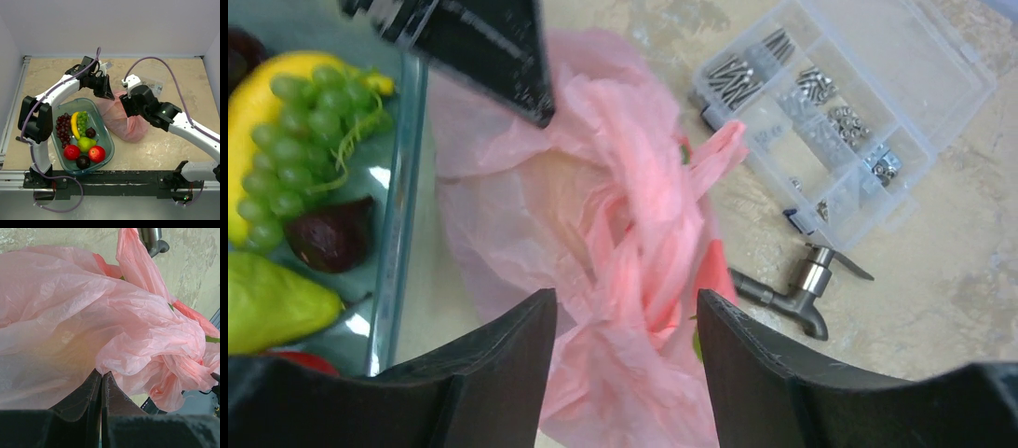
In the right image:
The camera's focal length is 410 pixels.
- Along the viewing direction, how far away is point <857, 155>? A rough figure will do.
- About 379 mm.
- How far is the tray near <400, 196> from me, looking through this camera? A rough figure will do.
- It's about 249 mm away.
- Distance of the metal fitting near <800, 290> relative to the pear near <276, 302>? A rough figure will do.
- I'd say 389 mm.
- What distance separates the pear near <276, 302> from the camera? A rough figure will do.
- It's 265 mm away.
- how far away is the metal fitting near <800, 290> from the camera in this shot
A rough figure will do.
- It's about 346 mm away.
